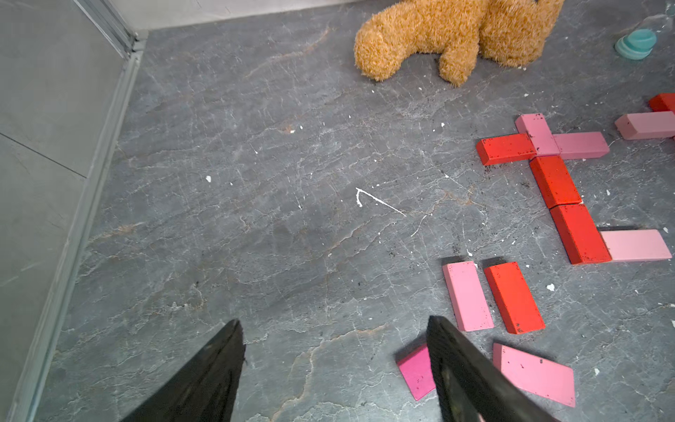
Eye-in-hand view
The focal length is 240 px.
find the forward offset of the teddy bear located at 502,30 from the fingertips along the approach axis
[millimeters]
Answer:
327 millimeters
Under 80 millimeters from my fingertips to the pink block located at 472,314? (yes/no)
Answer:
No
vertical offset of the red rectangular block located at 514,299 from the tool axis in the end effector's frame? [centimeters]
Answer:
Down by 9.7 centimeters
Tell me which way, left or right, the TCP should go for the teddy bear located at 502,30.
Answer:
Right
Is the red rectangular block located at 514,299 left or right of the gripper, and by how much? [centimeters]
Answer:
Right by 17.5 centimeters
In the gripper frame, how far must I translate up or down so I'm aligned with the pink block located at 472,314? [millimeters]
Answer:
Down by 106 millimeters
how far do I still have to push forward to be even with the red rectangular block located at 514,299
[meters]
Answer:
0.103 meters
